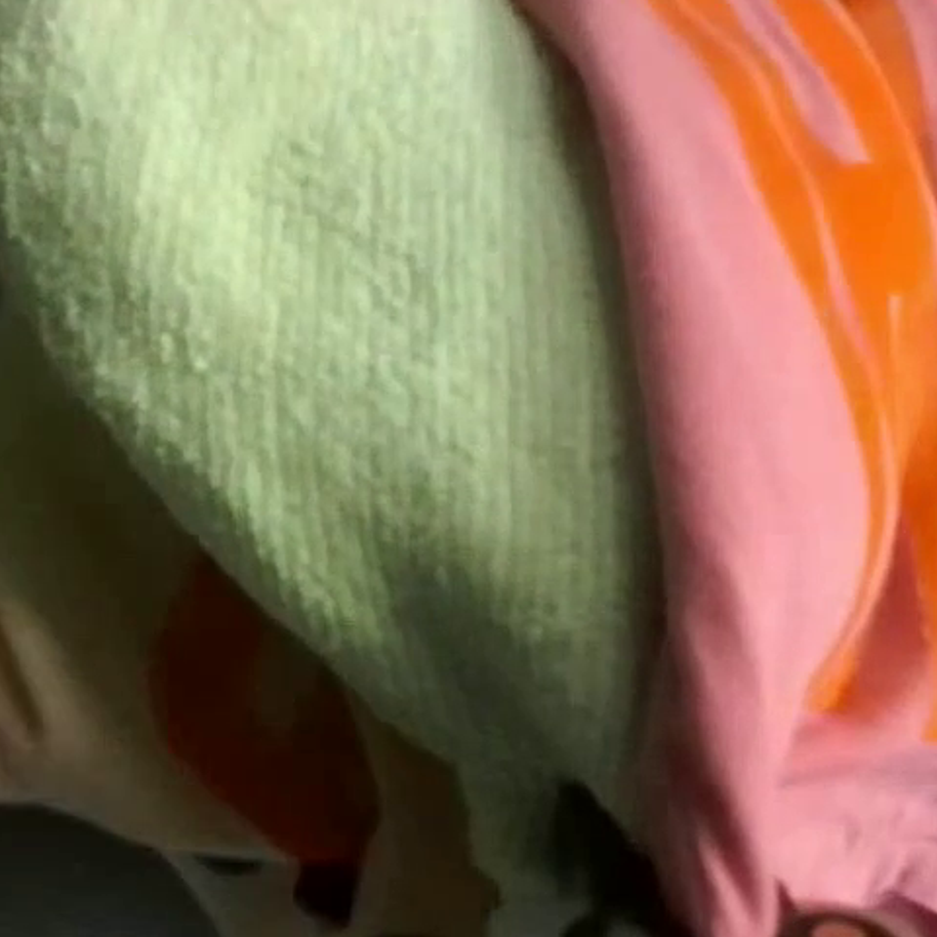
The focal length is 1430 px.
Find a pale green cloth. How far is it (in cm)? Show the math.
Location: (278, 164)
Endpoints: (147, 481), (599, 174)
Size in pixels = √((599 − 147)² + (481 − 174)²) = 546 px
Actual size ≈ 5.2 cm
Distance = focal length × actual size / size in pixels = 1430 × 5.2 / 546 = 13.6 cm
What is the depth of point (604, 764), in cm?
13.7
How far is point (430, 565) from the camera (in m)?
0.134
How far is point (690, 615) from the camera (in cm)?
12.9
